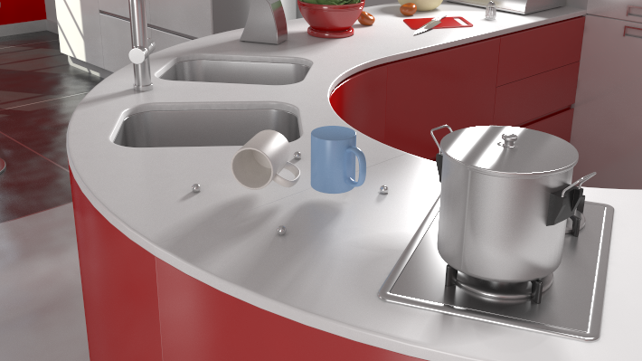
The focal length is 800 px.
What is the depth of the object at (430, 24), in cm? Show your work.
Edges: (415, 35), (443, 16)
Real span ≈ 12.5 cm
Span in the image = sqrt((443 - 415)^2 + (35 - 16)^2) = 34 px
Depth = focal length * real span / span in the image = 800 * 12.5 / 34 = 294.1 cm
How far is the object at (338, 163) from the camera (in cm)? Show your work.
Edges: (337, 125), (337, 193)
Real span ≈ 12.0 cm
Span in the image = 193 - 125 = 68 px
Depth = focal length * real span / span in the image = 800 * 12.0 / 68 = 141.2 cm
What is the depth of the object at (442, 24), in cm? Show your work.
Edges: (406, 24), (468, 21)
Real span ≈ 22.9 cm
Span in the image = sqrt((468 - 406)^2 + (24 - 21)^2) = 62 px
Depth = focal length * real span / span in the image = 800 * 22.9 / 62 = 295.5 cm
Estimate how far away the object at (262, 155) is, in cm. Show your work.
Edges: (232, 168), (299, 169)
Real span ≈ 12.0 cm
Span in the image = sqrt((299 - 232)^2 + (169 - 168)^2) = 67 px
Depth = focal length * real span / span in the image = 800 * 12.0 / 67 = 143.3 cm
